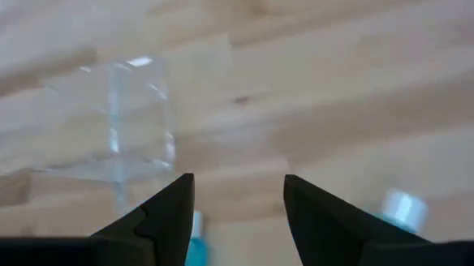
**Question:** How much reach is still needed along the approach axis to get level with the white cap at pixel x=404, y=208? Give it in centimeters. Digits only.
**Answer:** 5.0

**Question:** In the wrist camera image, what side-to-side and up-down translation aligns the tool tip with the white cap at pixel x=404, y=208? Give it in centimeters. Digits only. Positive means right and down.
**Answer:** (11.5, 4.8)

